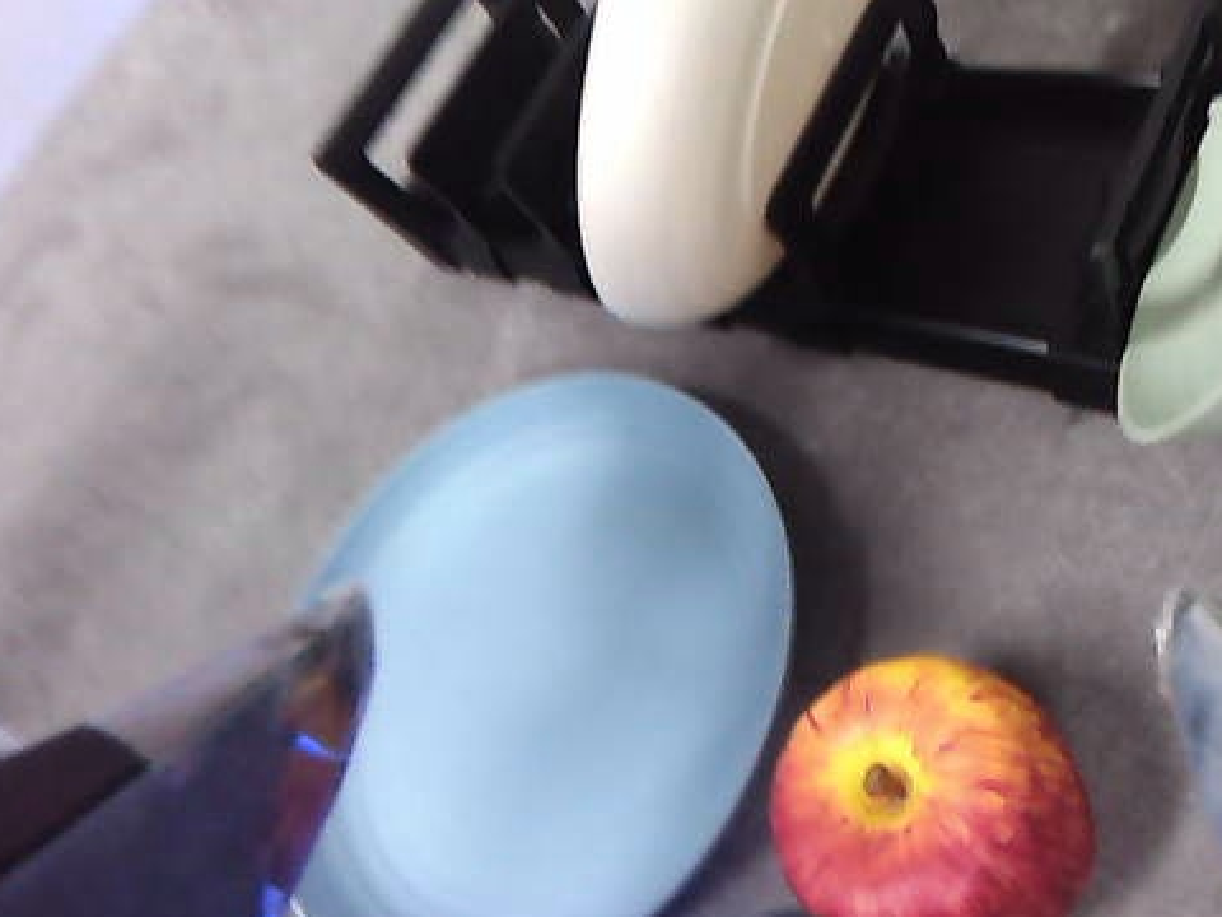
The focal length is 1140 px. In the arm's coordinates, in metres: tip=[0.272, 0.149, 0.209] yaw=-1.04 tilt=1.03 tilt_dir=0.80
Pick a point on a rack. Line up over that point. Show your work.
Rack: pixel (961, 240)
Going straight down, the gripper lands at: (1043, 891)
Gap right in the image ≈ -0.008 m
Gap up in the image ≈ 0.216 m
Image right, in the arm's axes = (cos(yaw), sin(yaw)) = (cos(-1.04), sin(-1.04)) = (0.506, -0.862)
Image up, in the arm's axes = (-sin(yaw), cos(yaw)) = (0.862, 0.506)
Move = gap right * image right + gap up * image up = -0.008 * (0.506, -0.862) + 0.216 * (0.862, 0.506) = (0.182, 0.116) m
Target = tip + move = (0.272, 0.149) + (0.182, 0.116) = (0.454, 0.265) m
Length of the move = sqrt(0.182^2 + 0.116^2) = 0.216 m
Lined up to begin with (within 0.02 m)? 0.216 >= 0.02, so no
